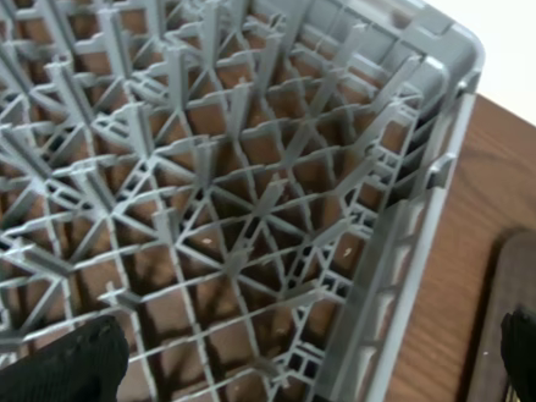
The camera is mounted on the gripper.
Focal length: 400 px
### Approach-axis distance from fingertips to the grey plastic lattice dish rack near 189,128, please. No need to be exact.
Roughly 27 cm.

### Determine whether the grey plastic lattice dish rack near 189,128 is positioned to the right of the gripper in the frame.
No.

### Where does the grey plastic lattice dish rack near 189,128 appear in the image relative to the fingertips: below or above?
Above.

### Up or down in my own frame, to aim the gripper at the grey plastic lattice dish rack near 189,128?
Down.

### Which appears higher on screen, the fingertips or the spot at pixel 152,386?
The fingertips.

